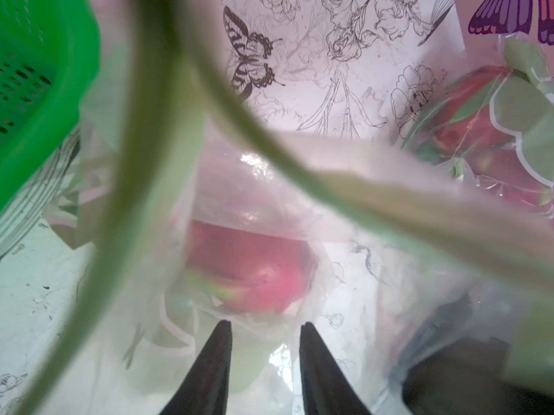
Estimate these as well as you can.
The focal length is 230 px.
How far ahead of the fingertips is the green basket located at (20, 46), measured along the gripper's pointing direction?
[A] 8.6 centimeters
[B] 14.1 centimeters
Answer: [B]
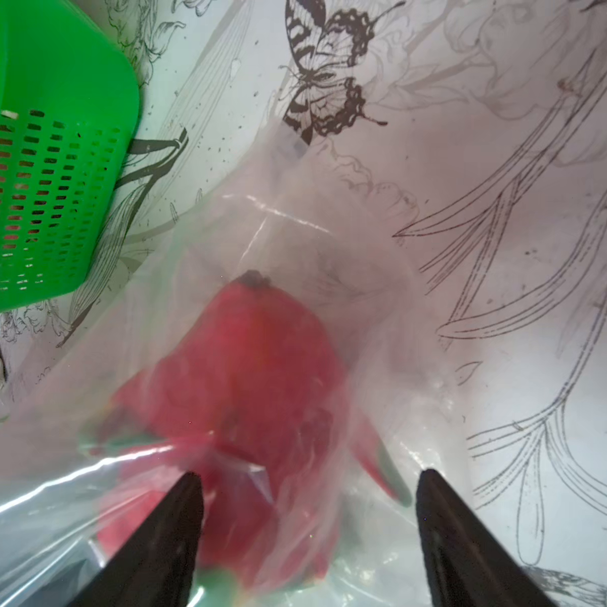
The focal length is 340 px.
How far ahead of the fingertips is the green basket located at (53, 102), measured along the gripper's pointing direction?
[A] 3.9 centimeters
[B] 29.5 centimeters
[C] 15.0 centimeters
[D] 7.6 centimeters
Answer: [C]
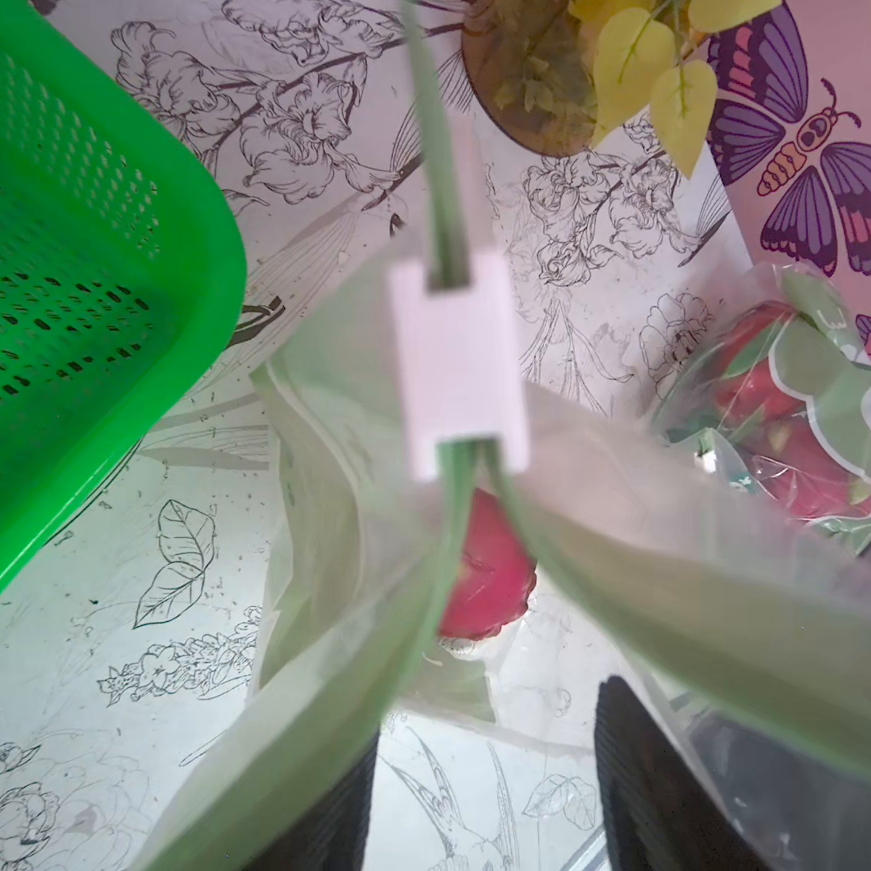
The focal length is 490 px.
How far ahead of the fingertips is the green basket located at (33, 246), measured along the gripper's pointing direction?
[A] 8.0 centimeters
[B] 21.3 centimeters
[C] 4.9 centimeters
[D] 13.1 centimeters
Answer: [B]
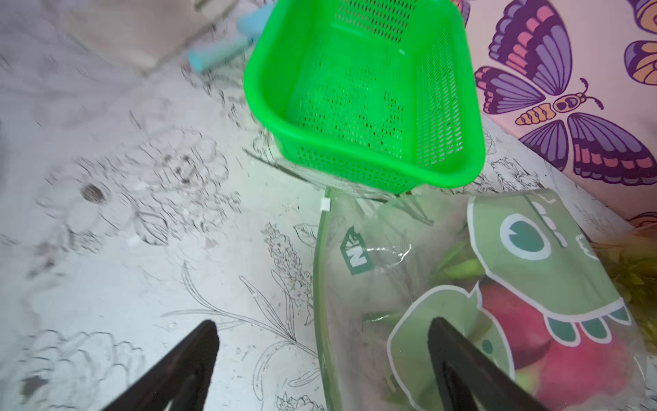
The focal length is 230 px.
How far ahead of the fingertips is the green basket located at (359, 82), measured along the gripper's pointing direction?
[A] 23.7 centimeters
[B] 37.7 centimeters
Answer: [B]
